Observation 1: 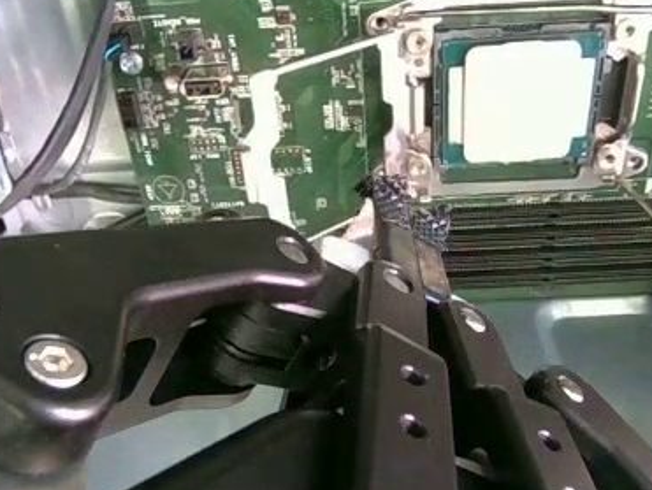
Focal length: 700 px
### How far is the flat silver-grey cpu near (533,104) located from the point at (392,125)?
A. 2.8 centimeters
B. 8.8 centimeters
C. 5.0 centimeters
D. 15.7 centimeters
C

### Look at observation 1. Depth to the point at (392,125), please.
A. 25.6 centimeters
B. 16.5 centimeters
A

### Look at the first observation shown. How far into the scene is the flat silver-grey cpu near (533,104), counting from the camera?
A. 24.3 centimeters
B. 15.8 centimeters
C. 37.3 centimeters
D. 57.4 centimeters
A

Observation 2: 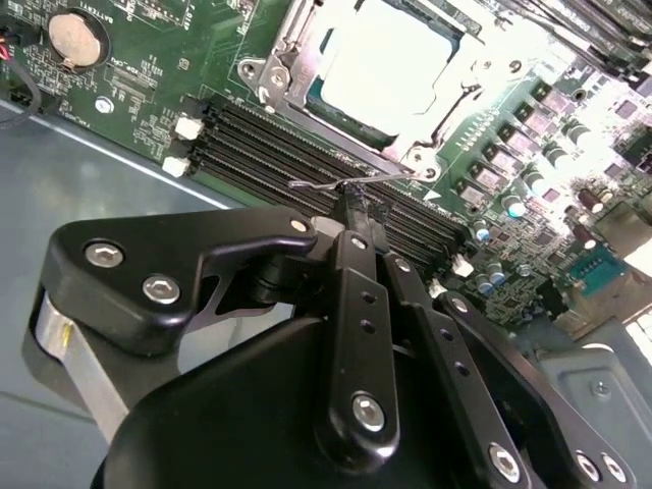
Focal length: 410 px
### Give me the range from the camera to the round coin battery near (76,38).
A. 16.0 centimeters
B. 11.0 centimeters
A

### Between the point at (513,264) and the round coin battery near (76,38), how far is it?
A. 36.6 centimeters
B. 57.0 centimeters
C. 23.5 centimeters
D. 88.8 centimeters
C

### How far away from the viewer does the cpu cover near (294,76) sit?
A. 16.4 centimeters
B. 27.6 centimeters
A

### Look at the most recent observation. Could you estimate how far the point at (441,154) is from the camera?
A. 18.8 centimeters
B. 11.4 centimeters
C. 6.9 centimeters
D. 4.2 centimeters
A

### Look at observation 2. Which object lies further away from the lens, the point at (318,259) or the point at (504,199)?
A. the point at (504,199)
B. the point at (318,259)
A

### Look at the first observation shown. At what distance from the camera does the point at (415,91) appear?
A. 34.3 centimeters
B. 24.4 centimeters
B

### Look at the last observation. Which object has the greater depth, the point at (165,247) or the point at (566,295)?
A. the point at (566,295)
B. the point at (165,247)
A

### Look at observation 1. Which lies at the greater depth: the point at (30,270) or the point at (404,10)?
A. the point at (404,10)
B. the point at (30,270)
A

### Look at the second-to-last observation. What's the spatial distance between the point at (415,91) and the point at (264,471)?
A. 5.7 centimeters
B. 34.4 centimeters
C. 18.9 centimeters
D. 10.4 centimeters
C

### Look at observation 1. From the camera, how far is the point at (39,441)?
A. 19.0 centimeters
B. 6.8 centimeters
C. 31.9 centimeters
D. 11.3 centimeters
B

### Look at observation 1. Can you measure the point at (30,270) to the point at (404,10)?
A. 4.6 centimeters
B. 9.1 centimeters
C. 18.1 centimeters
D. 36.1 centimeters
C

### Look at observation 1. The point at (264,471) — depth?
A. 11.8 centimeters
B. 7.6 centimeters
B

